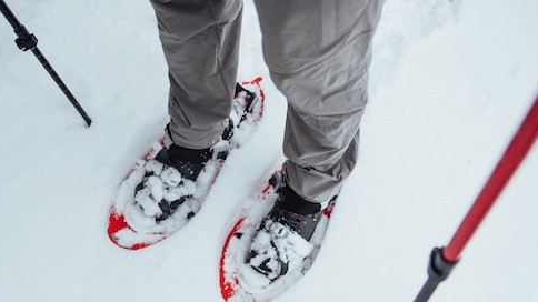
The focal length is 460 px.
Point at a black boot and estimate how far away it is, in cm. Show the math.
Pixel: (284, 234)
Edges: (263, 274), (302, 198)
Size in pixels = √((302 − 263)² + (274 − 198)²) = 85 px
True size ≈ 20.0 cm
Depth = focal length × true size ÷ size in pixels = 460 × 20.0 ÷ 85 = 108.2 cm
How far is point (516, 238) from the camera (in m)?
1.101
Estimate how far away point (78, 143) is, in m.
1.289
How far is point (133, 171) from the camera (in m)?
1.212
